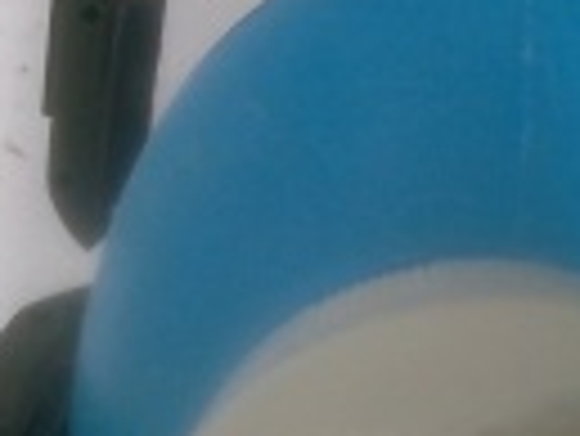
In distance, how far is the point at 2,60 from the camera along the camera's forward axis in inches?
13.16

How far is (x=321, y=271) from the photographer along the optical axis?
69 millimetres

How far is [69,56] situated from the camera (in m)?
0.151

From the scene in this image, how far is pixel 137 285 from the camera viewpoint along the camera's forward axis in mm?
79

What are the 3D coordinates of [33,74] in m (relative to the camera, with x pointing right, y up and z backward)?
(-0.086, 0.048, -0.334)

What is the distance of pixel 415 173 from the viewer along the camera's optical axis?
7.1cm

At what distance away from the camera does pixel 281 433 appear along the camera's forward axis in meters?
0.056

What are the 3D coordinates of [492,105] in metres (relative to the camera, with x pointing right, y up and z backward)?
(0.015, 0.008, -0.072)

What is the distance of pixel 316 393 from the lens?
57 mm

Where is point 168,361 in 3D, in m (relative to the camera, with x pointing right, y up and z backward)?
(-0.009, -0.011, -0.074)

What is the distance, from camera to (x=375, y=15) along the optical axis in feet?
0.254

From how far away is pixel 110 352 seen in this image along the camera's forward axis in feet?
0.260
